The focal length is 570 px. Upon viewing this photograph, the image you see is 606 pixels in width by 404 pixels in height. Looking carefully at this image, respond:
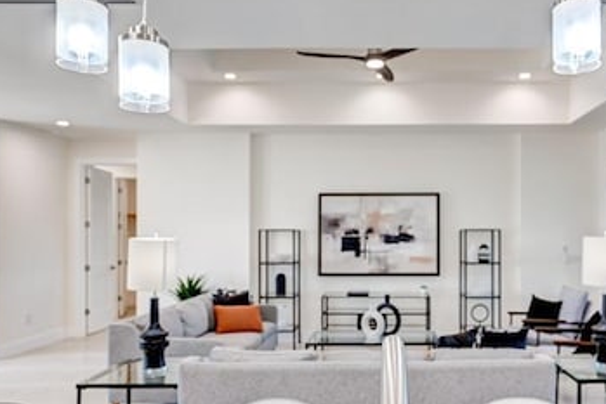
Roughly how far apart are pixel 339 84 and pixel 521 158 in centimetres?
237

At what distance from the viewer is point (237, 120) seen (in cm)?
658

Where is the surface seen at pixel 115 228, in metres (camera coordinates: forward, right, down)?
(9.14, -2.78, 0.41)

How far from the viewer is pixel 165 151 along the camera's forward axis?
23.6ft

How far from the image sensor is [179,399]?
309 cm

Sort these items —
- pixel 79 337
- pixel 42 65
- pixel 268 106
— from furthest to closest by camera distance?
pixel 79 337
pixel 268 106
pixel 42 65

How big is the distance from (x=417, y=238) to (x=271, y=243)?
71.1 inches

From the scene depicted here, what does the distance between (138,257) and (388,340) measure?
10.3 feet

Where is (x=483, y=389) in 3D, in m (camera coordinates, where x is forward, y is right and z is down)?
(2.89, 0.95, 0.99)

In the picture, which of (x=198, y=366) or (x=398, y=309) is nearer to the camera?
(x=198, y=366)

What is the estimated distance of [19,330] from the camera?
7.07m

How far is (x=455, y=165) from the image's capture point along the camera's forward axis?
22.7 feet

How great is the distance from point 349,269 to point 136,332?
316 centimetres

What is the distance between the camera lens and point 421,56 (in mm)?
5841

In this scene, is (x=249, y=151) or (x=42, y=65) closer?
(x=42, y=65)

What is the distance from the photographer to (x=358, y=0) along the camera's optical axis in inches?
123

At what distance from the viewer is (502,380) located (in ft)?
9.44

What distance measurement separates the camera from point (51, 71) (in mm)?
4773

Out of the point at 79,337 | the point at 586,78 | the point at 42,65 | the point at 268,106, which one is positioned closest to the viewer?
the point at 42,65

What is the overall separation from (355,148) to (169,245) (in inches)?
148

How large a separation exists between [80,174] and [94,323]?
6.58 ft

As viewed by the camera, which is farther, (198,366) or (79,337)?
(79,337)

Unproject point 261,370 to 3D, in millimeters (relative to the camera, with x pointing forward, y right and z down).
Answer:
(3021, -206, 882)
